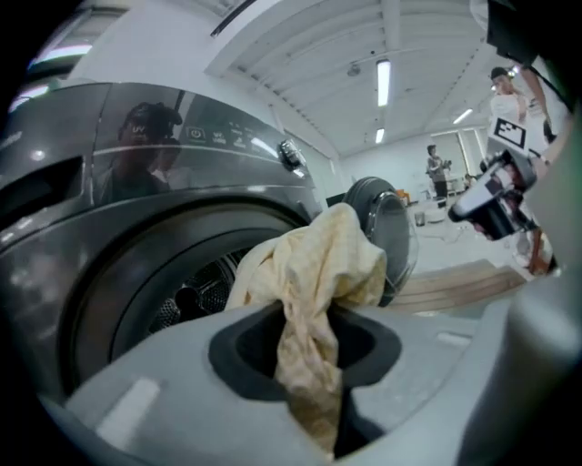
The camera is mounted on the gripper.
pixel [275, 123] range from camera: 177 centimetres.
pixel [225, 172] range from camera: 13 centimetres.
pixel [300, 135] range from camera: 274 centimetres.
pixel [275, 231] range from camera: 20 centimetres.
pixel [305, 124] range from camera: 273 centimetres.
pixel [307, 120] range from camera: 275 centimetres.
